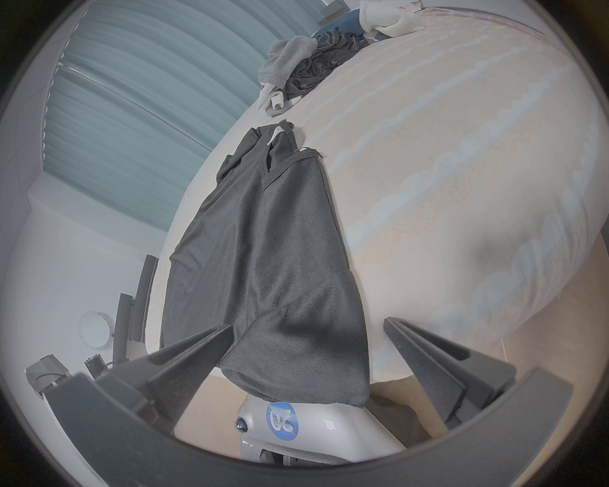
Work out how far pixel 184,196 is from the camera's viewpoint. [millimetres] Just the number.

1209

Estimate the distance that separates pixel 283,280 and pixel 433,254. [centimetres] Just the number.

10.7

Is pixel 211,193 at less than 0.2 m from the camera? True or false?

False

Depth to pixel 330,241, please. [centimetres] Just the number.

11.5

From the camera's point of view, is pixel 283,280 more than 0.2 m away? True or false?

False

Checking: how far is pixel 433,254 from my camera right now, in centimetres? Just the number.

7.5

